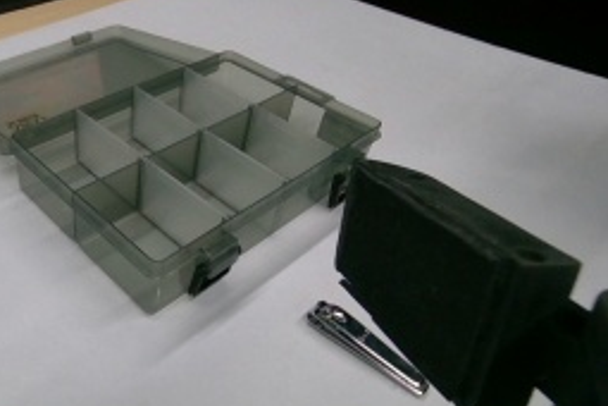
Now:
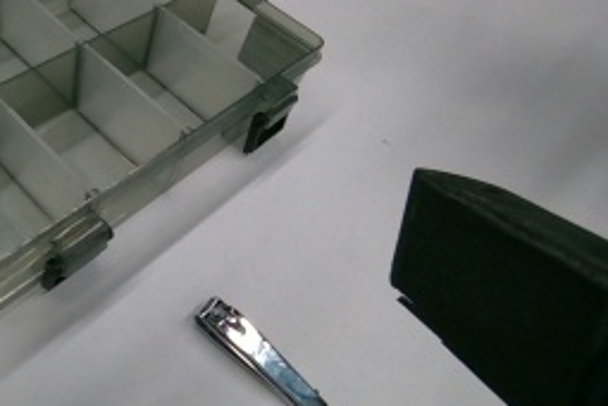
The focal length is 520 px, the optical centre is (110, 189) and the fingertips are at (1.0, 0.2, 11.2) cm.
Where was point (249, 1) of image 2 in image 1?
[319, 100]
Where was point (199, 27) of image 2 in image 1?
[284, 117]
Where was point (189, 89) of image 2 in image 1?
[279, 164]
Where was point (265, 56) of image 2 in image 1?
[336, 137]
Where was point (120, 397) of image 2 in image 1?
[257, 371]
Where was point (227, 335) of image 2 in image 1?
[335, 325]
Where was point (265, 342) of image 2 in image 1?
[366, 330]
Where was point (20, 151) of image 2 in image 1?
[166, 203]
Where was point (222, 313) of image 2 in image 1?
[329, 310]
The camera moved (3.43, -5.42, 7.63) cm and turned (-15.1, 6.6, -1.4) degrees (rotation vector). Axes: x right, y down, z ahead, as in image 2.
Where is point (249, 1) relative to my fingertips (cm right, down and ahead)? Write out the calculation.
Same point in image 1: (319, 100)
Lens distortion: small
Without the rotation = (319, 100) rotated by (15.1, -6.6, 1.4) degrees = (270, -40)
Disparity in y = -40 - 1 = -41 px
Pixels from centre = -40 - 189 = -229 px
Depth = (focal length * move down - pixels from centre * move ahead) / disparity = (520 * (-5.42) - (-229) * 7.63) / (-41) = (-2818.4 - (-1747.27)) / (-41) = -1071.13 / (-41) = 26.1 cm
Right of the camera = (x - centre x) * depth / focal length = (249 - 110) * 26.1 / 520 = 7.0 cm
Down from the camera = (y - centre y) * depth / focal length = (1 - 189) * 26.1 / 520 = -9.4 cm
Offset = (right, down, depth) - fingertips = (7.0, -9.4, 26.1) - (1.0, 0.2, 11.2) = (6.0, -9.6, 14.9) cm
Between the fingers? no
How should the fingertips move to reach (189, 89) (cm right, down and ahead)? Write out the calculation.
Same point in image 1: (279, 164)
Lens distortion: small
Without the rotation = (279, 164) rotated by (15.1, -6.6, 1.4) degrees = (223, 28)
Disparity in y = 28 - 89 = -61 px
Pixels from centre = 28 - 189 = -161 px
Depth = (focal length * move down - pixels from centre * move ahead) / disparity = (520 * (-5.42) - (-161) * 7.63) / (-61) = (-2818.4 - (-1228.43)) / (-61) = -1589.97 / (-61) = 26.1 cm
Right of the camera = (x - centre x) * depth / focal length = (189 - 110) * 26.1 / 520 = 4.0 cm
Down from the camera = (y - centre y) * depth / focal length = (89 - 189) * 26.1 / 520 = -5.0 cm
Offset = (right, down, depth) - fingertips = (4.0, -5.0, 26.1) - (1.0, 0.2, 11.2) = (3.0, -5.2, 14.9) cm
Between the fingers? no
